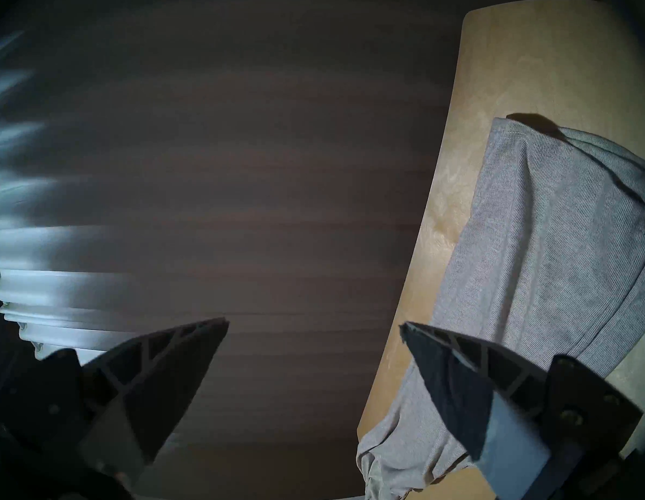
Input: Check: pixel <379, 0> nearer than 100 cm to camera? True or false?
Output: True.
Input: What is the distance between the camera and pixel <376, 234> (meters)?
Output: 1.074 m.
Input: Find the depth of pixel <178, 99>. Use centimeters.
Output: 72.6 cm.
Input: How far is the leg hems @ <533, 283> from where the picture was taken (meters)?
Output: 0.243 m.
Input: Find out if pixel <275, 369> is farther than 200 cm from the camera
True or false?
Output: False.
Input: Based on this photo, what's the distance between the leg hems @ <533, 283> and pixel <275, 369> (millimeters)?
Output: 1512 mm.
